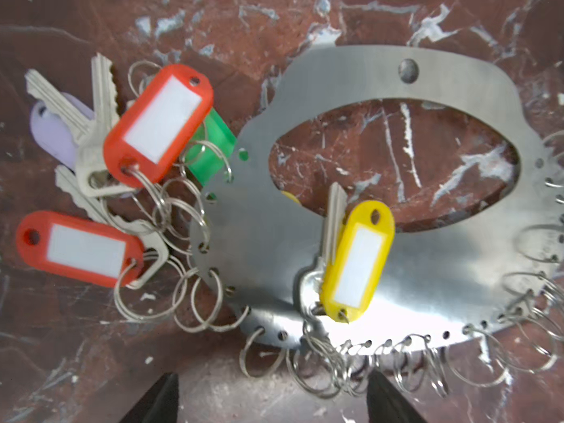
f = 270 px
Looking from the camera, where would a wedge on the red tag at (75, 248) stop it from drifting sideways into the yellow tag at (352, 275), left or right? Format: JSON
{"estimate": "right"}

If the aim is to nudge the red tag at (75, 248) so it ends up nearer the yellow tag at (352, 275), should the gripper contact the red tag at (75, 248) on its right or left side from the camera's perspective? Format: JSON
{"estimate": "left"}

